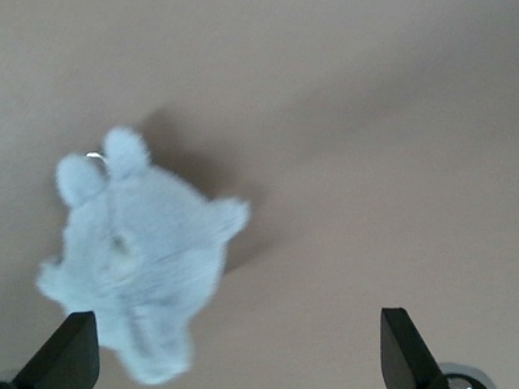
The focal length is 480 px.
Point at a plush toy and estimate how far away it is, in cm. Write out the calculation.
Pixel: (140, 264)
Edge pixels: (66, 229), (216, 288)
Size in the image = sqrt((216 - 66)^2 + (288 - 229)^2) = 161 px
True size: about 9.0 cm
Depth = focal length * true size / size in the image = 480 * 9.0 / 161 = 26.8 cm
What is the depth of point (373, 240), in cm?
30.5
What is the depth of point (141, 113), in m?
0.275
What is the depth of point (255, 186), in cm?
29.0
